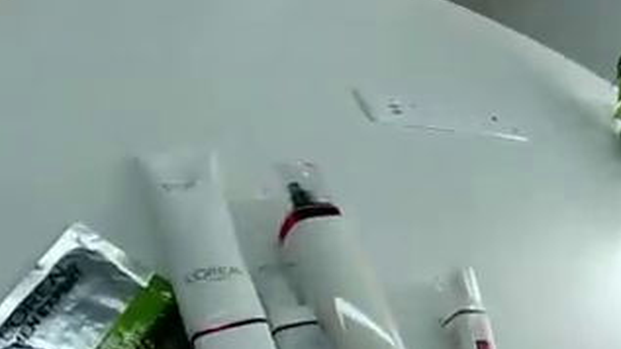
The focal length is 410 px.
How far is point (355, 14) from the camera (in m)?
0.649
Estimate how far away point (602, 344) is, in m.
0.339
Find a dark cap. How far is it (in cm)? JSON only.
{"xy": [308, 200], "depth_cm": 27.2}
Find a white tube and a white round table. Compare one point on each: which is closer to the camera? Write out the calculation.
White tube: at (212, 273), depth ≈ 21.9 cm
White round table: at (275, 28), depth ≈ 50.6 cm
Comparison: 21.9 < 50.6
Closer to the camera: white tube
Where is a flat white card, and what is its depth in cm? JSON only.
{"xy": [439, 118], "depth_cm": 49.7}
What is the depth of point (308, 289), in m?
0.234
